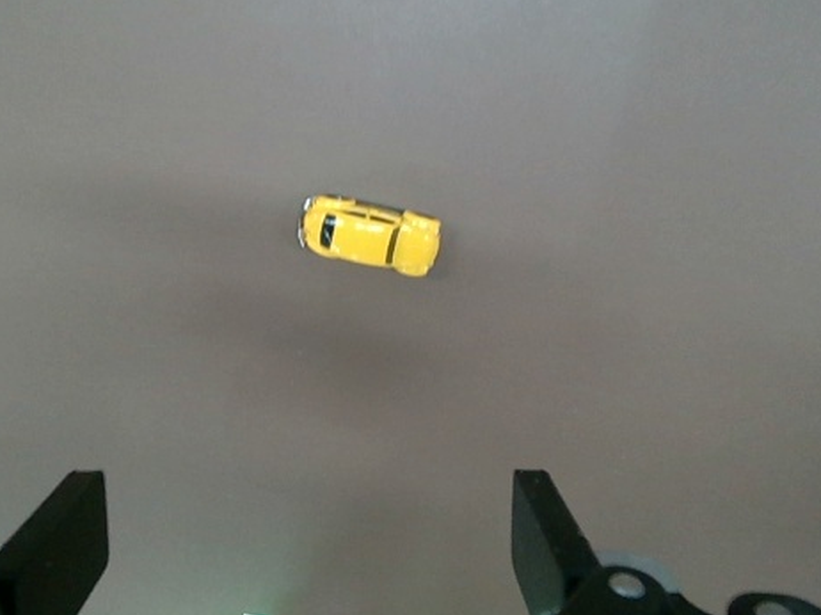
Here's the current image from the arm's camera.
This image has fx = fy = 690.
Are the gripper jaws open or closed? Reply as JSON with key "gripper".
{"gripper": "open"}
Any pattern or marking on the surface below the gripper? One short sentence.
It's plain grey with some soft, darker shadowy patches.
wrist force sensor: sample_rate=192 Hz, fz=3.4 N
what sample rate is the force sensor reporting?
192 Hz
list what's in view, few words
yellow toy car, grey surface, black gripper fingers
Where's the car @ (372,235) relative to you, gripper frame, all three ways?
Right: 0.9 inches, up: 0.9 inches, forward: 13.9 inches.
